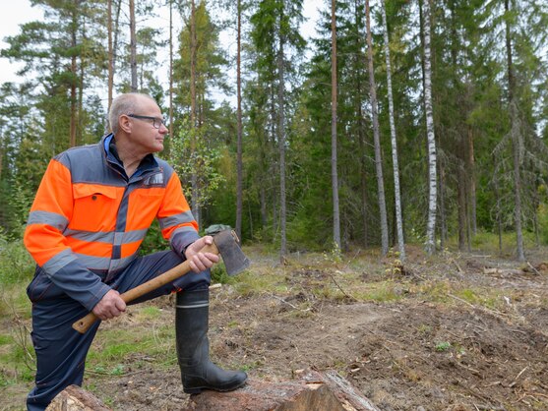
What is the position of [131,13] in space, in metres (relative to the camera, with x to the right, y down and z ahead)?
(-3.79, -5.11, 11.65)

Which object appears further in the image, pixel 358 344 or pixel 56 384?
pixel 358 344

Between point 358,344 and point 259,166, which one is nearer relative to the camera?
point 358,344

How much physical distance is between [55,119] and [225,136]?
10.5 metres

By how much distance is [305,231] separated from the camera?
21094mm

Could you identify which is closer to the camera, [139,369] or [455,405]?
[455,405]

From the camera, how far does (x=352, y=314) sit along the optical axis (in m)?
6.32

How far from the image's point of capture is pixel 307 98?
2342cm

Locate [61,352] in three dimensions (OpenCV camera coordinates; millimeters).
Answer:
(-1189, 824, 2465)

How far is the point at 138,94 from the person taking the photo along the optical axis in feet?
8.70

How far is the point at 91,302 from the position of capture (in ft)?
7.56

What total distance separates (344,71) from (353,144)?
3.24 m

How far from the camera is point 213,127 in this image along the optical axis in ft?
74.0

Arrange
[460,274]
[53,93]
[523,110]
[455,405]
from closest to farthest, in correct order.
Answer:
[455,405], [460,274], [523,110], [53,93]

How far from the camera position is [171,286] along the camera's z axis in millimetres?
2517

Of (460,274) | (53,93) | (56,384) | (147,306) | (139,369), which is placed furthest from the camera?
(53,93)

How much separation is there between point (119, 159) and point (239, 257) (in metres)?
0.92

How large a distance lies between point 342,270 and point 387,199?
9844 mm

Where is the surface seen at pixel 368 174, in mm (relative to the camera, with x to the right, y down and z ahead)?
(4404, -1444, 20166)

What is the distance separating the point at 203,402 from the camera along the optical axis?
8.44 feet

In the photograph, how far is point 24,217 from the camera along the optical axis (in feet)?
31.9

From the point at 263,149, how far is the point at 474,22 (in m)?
12.2

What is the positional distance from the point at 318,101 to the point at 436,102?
16.5ft
